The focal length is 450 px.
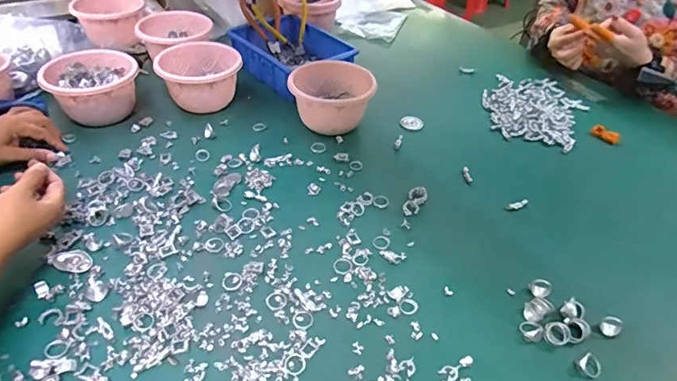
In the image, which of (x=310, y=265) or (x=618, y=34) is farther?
(x=618, y=34)

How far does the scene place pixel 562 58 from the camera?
3.017 feet

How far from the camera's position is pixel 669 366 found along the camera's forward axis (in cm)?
49.7

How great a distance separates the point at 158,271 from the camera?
0.554 m

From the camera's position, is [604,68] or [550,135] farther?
[604,68]

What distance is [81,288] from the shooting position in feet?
1.731

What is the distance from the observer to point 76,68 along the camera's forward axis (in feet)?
2.511

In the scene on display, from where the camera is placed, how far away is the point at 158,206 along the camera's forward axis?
0.633 meters

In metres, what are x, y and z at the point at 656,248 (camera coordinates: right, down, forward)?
(0.456, 0.083, 0.638)

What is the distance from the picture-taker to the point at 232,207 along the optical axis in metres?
0.643

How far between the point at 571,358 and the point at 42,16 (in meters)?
1.152

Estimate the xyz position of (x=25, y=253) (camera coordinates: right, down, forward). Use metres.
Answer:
(-0.391, 0.078, 0.564)

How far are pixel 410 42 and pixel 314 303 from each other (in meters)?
0.783

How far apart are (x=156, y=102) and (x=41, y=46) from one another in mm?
253

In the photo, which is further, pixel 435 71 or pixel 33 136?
pixel 435 71

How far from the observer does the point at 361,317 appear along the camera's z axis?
0.522 m

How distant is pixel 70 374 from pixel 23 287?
0.473ft

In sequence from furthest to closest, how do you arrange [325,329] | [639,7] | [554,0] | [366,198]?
[554,0], [639,7], [366,198], [325,329]

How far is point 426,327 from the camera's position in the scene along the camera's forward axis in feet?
1.691

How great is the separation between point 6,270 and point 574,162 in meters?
0.849

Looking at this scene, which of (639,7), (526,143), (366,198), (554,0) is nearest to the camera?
(366,198)

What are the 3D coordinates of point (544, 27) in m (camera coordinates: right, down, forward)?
(0.488, -0.386, 1.060)

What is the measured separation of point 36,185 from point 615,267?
739 mm
